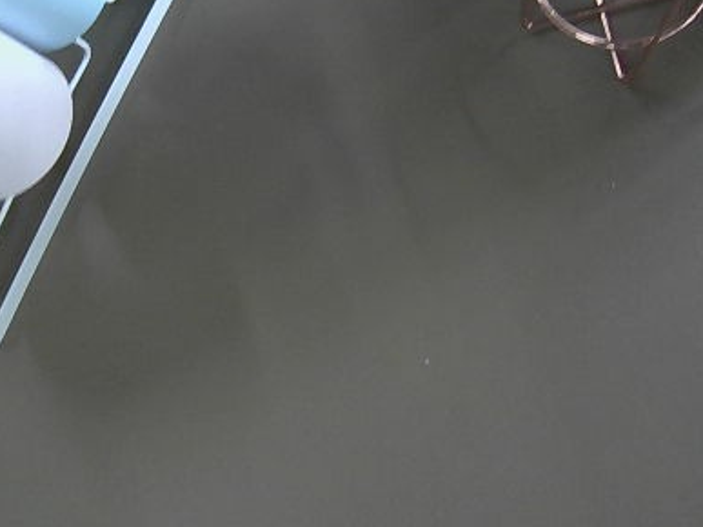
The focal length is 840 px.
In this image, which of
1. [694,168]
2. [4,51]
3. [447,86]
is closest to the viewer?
[4,51]

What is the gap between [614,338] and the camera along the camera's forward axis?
421 millimetres

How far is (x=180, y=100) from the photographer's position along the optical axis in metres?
0.468

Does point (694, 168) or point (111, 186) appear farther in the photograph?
point (111, 186)

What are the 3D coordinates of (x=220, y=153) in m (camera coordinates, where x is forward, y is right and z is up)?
(0.463, -0.072, 0.061)

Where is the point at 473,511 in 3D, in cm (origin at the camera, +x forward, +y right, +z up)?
(42.4, 6.0, -12.2)

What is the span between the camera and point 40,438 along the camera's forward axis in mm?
466

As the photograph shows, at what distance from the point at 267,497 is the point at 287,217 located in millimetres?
146

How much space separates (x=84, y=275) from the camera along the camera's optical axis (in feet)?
1.544

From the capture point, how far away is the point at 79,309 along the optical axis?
46.9 cm

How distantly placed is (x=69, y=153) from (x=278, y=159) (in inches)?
4.85

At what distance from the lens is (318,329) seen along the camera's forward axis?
0.446m

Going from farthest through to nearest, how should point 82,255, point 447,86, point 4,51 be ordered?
point 82,255 > point 447,86 > point 4,51

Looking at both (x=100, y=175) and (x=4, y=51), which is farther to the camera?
(x=100, y=175)

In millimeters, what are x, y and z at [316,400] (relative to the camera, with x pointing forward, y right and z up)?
(443, -18, -71)

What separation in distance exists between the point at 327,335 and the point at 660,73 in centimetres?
21.5

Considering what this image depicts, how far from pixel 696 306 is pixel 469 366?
11.3 cm

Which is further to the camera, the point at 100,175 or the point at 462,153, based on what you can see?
the point at 100,175

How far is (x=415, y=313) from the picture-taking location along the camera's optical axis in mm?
439

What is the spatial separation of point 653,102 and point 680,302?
10.0 cm

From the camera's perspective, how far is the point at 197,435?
45.1 cm

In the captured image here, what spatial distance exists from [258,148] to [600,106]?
181 millimetres

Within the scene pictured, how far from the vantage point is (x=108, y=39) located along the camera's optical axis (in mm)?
479
